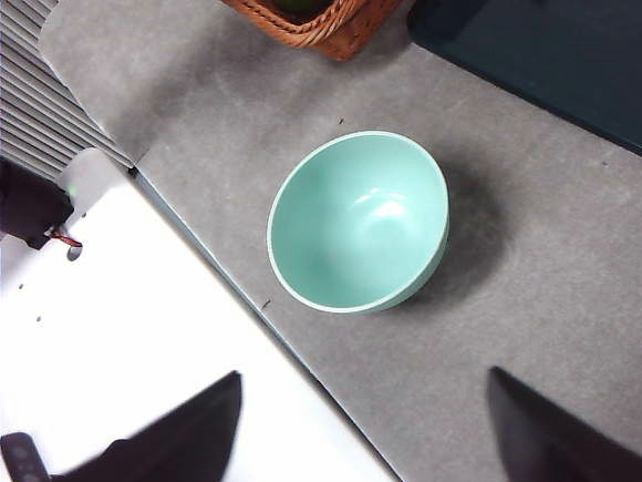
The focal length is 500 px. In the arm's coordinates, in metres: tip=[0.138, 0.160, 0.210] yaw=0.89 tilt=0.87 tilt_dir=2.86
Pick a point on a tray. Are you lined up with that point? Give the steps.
Tray: at (576, 78)
Spot straight below the gripper: (501, 441)
Offset right in the picture ≈ 0.074 m
Offset up in the picture ≈ 0.227 m
Picture right, in the arm's axes = (cos(yaw), sin(yaw)) = (cos(0.89), sin(0.89)) = (0.629, 0.777)
Picture up, in the arm's axes = (-sin(yaw), cos(yaw)) = (-0.777, 0.629)
Move = offset right × picture right + offset up × picture up = 0.074 × (0.629, 0.777) + 0.227 × (-0.777, 0.629) = (-0.130, 0.200) m
Goal = tip + move = (0.138, 0.160) + (-0.130, 0.200) = (0.008, 0.360) m
Length of the move = √((-0.130)² + 0.200²) = 0.239 m
Lined up (within 0.02 m)? 0.239 ≥ 0.02, so no
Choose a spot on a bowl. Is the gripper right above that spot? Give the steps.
Bowl: at (360, 222)
Spot straight below the gripper: (501, 441)
Offset right in the picture ≈ -0.082 m
Offset up in the picture ≈ 0.151 m
Picture right, in the arm's axes = (cos(yaw), sin(yaw)) = (cos(0.89), sin(0.89)) = (0.629, 0.777)
Picture up, in the arm's axes = (-sin(yaw), cos(yaw)) = (-0.777, 0.629)
Move = offset right × picture right + offset up × picture up = -0.082 × (0.629, 0.777) + 0.151 × (-0.777, 0.629) = (-0.169, 0.031) m
Goal = tip + move = (0.138, 0.160) + (-0.169, 0.031) = (-0.031, 0.191) m
Length of the move = √((-0.169)² + 0.031²) = 0.172 m
Lined up (within 0.02 m)? 0.172 ≥ 0.02, so no
